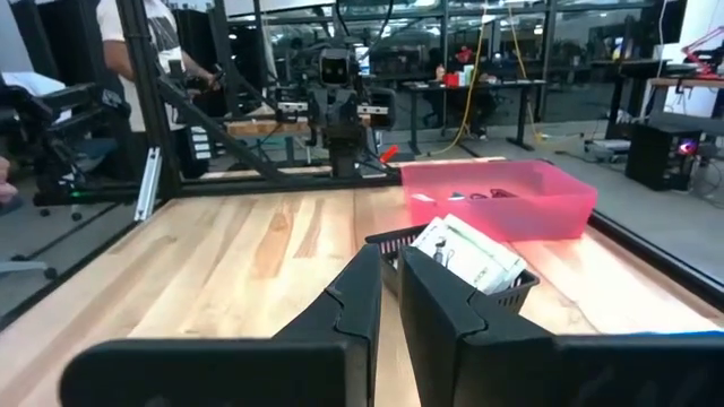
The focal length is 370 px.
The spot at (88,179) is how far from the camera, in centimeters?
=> I'd estimate 79.9 cm.
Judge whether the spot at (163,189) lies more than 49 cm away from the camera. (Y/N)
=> Y
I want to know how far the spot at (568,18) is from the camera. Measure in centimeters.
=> Approximately 411.4 cm.
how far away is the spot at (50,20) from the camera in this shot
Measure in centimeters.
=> 327.8 cm.
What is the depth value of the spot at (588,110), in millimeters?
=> Maybe 4447 mm.
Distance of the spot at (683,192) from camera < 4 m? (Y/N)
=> Y
